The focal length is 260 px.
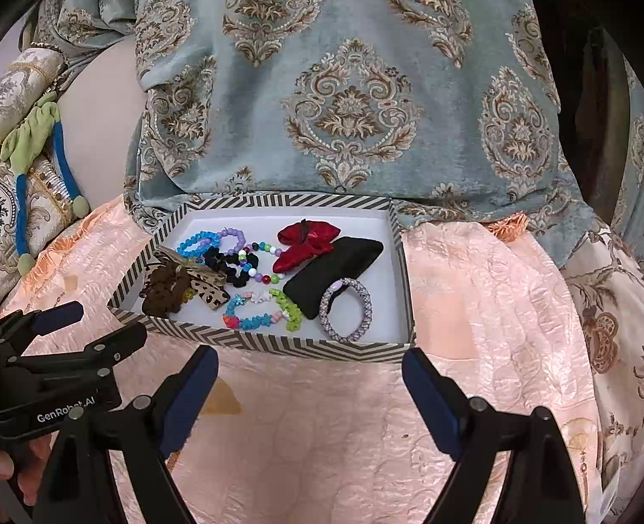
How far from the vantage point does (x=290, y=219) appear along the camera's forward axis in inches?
15.02

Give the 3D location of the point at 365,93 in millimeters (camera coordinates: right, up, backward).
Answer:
(70, 261, -336)

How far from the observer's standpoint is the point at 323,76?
13.35 inches

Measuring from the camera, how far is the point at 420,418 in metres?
0.171

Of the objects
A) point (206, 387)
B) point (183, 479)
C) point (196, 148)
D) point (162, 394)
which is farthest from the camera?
point (196, 148)

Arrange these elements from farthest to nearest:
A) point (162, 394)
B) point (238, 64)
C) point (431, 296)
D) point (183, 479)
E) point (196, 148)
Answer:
point (196, 148) → point (238, 64) → point (431, 296) → point (183, 479) → point (162, 394)

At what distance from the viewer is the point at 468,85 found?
0.279 meters

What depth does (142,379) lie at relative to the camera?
0.624 feet

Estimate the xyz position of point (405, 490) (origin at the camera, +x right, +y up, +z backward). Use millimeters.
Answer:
(64, -161, -123)

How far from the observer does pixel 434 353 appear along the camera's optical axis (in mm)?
218

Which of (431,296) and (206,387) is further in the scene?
(431,296)

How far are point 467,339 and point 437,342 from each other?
0.037 meters

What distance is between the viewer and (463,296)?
0.890 feet

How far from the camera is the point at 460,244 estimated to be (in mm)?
301

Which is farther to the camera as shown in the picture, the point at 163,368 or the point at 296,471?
the point at 163,368

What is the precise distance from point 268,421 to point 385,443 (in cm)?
9.4

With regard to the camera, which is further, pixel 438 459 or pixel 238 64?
pixel 238 64

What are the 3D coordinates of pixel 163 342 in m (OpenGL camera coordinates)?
(-0.167, -0.083, -0.227)

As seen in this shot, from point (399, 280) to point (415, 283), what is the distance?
0.030 meters

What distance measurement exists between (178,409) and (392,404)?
17.2 centimetres

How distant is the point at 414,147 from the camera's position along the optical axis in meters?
0.350

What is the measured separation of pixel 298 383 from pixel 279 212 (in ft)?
0.848

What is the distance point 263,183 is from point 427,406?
392mm
